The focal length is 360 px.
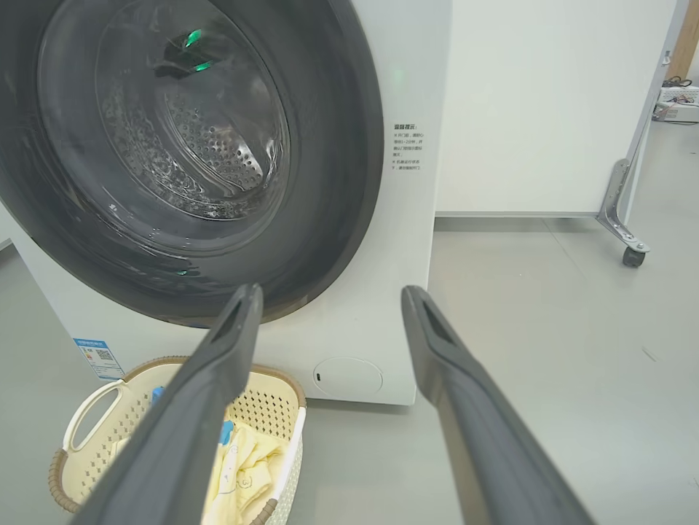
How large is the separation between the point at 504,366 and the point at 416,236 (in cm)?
39.8

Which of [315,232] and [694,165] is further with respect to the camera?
[694,165]

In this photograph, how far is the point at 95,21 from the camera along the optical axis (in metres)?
0.303

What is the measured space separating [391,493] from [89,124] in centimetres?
57.2

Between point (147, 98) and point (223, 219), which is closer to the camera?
point (147, 98)

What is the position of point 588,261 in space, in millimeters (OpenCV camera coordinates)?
(586, -3, 936)

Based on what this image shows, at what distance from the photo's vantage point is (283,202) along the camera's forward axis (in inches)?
14.24

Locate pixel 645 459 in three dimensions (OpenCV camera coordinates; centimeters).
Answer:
(40.5, 27.0, 51.6)

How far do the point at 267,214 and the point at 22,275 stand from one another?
1.005m

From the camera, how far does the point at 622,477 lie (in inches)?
19.51

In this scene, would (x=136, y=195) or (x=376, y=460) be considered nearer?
(x=136, y=195)

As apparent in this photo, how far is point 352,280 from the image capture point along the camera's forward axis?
42.4 centimetres

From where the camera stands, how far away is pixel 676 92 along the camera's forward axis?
2238 mm

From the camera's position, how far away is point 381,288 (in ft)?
1.407

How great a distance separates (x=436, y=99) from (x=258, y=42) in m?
0.155

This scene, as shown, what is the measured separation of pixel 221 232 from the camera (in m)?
0.424

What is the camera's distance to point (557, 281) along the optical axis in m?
0.869

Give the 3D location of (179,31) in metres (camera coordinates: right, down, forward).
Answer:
(-0.152, -0.208, 0.309)

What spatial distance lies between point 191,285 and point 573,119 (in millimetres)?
917

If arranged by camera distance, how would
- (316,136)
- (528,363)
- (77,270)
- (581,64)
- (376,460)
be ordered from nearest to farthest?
(316,136)
(77,270)
(376,460)
(528,363)
(581,64)

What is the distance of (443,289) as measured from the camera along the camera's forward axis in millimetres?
850

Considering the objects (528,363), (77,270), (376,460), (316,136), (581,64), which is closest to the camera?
(316,136)

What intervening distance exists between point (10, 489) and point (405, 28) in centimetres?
76.0
